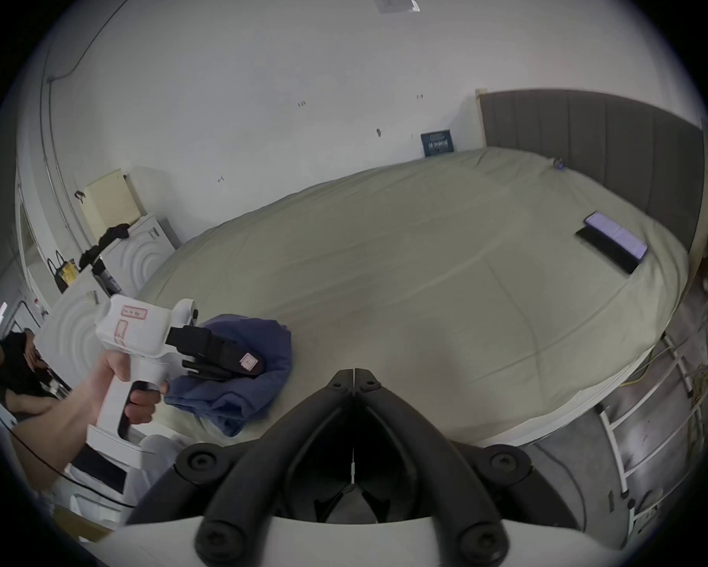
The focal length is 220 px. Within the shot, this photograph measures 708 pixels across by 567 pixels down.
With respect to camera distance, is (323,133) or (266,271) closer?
(266,271)

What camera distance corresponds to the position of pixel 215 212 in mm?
1248

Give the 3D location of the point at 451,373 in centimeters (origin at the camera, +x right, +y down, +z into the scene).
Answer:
(10.2, 9.5, 20.5)

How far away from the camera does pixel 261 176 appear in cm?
112.3

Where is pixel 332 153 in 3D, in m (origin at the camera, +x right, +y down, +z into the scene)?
(-0.117, -0.706, 1.060)

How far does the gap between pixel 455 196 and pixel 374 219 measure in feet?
0.729

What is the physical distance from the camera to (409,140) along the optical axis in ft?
3.311

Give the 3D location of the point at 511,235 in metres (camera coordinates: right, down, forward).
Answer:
(0.287, -0.086, 0.329)

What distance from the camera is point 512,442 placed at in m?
0.129

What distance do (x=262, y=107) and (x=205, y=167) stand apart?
52.2cm

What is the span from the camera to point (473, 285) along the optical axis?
282 mm

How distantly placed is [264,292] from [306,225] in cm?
27.8

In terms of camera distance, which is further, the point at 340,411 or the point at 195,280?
the point at 195,280

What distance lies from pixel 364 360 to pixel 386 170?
89.2cm

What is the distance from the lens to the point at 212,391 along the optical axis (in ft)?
0.643

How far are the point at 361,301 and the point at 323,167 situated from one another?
41.31 inches

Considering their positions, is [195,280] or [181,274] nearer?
[195,280]

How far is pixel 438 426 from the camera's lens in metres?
0.169

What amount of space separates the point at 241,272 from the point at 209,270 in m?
0.213

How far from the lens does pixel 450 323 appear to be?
25.1cm

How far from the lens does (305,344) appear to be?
0.967ft

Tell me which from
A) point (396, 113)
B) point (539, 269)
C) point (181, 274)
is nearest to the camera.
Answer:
point (539, 269)

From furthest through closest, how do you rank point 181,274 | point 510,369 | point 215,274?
point 181,274, point 215,274, point 510,369
